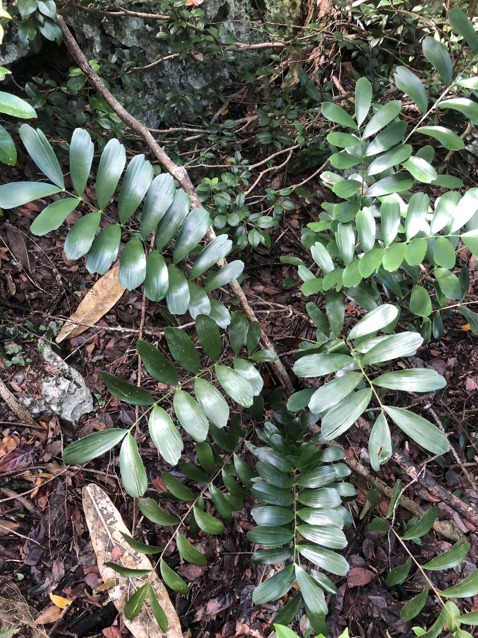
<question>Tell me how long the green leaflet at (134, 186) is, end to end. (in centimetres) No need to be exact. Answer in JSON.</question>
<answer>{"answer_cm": 11}</answer>
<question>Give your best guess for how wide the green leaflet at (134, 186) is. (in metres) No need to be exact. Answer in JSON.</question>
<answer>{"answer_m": 0.04}</answer>
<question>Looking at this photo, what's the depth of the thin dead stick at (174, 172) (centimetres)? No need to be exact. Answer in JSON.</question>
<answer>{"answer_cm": 97}</answer>
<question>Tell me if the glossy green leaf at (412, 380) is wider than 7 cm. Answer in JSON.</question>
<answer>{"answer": false}</answer>
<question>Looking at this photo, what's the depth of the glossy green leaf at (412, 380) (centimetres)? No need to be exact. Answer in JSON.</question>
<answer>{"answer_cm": 62}</answer>
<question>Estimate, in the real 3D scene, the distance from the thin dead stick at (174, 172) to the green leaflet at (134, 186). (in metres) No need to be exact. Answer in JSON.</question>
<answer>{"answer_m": 0.30}</answer>
